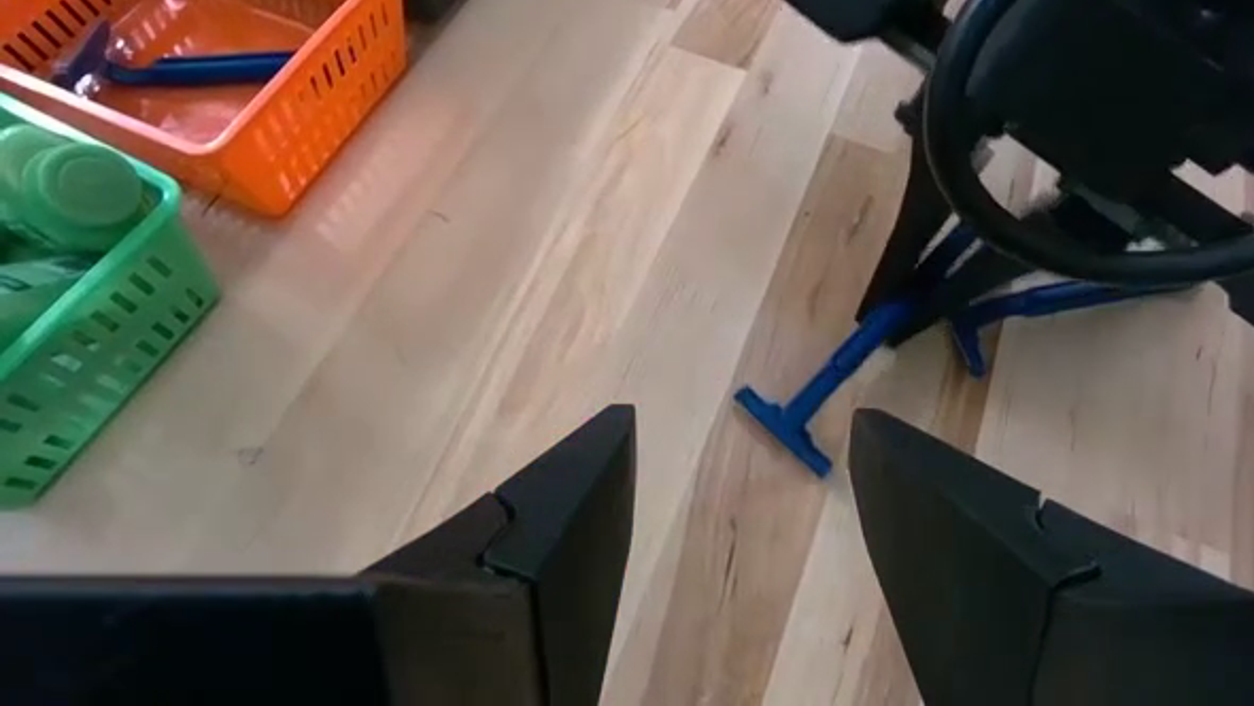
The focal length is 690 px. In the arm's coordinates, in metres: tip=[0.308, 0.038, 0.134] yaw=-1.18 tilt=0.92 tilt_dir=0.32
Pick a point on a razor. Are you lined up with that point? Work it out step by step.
Razor: at (183, 69)
Spot straight below the gripper: (681, 606)
Error right in the image ≈ -0.208 m
Error up in the image ≈ 0.198 m
Image right, in the arm's axes = (cos(yaw), sin(yaw)) = (cos(-1.18), sin(-1.18)) = (0.381, -0.925)
Image up, in the arm's axes = (-sin(yaw), cos(yaw)) = (0.925, 0.381)
Move = error right * image right + error up * image up = -0.208 * (0.381, -0.925) + 0.198 * (0.925, 0.381) = (0.104, 0.268) m
Target = tip + move = (0.308, 0.038) + (0.104, 0.268) = (0.412, 0.306) m
Distance to move = sqrt(0.104^2 + 0.268^2) = 0.287 m
Lined up (within 0.02 m)? 0.287 >= 0.02, so no
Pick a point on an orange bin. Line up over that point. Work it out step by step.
Orange bin: at (319, 101)
Spot straight below the gripper: (681, 606)
Error right in the image ≈ -0.136 m
Error up in the image ≈ 0.160 m
Image right, in the arm's axes = (cos(yaw), sin(yaw)) = (cos(-1.18), sin(-1.18)) = (0.381, -0.925)
Image up, in the arm's axes = (-sin(yaw), cos(yaw)) = (0.925, 0.381)
Move = error right * image right + error up * image up = -0.136 * (0.381, -0.925) + 0.160 * (0.925, 0.381) = (0.096, 0.187) m
Target = tip + move = (0.308, 0.038) + (0.096, 0.187) = (0.404, 0.225) m
Distance to move = sqrt(0.096^2 + 0.187^2) = 0.210 m
Lined up already (within 0.02 m)? 0.210 >= 0.02, so no
